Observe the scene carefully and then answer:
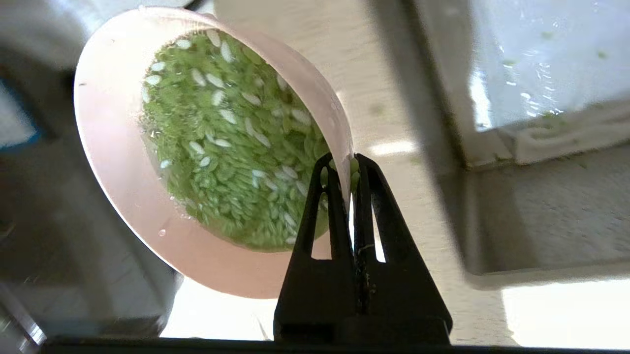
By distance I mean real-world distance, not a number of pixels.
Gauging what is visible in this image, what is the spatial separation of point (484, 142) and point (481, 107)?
0.153 ft

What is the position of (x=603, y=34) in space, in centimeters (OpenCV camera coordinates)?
(29.1, -14.6, 32.3)

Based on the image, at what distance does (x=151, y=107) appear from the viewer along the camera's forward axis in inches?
6.78

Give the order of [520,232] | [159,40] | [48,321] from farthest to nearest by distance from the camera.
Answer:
1. [520,232]
2. [48,321]
3. [159,40]

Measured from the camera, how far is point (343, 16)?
0.22 metres

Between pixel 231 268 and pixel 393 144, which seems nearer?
pixel 231 268

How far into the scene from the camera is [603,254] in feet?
0.84

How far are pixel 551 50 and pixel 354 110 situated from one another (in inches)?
10.35

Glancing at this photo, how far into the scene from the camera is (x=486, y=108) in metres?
0.39

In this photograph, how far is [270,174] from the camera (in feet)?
0.54

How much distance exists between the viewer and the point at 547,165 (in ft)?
1.24

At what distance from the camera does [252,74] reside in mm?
145

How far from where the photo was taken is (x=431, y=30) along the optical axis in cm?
37.2

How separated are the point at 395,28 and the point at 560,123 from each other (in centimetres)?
25.3

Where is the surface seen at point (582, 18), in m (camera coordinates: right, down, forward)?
(0.269, -0.162, 0.323)

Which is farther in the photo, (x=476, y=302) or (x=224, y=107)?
(x=476, y=302)

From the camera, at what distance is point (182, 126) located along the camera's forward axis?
172 mm

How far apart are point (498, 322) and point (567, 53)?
28.8 cm

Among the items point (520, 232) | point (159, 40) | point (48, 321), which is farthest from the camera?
point (520, 232)

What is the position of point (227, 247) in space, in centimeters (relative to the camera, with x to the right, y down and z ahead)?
(-5.4, 4.2, 19.0)

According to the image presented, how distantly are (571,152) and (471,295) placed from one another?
0.774 feet

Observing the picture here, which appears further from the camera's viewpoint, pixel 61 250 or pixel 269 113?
pixel 61 250

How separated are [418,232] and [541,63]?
25.3cm
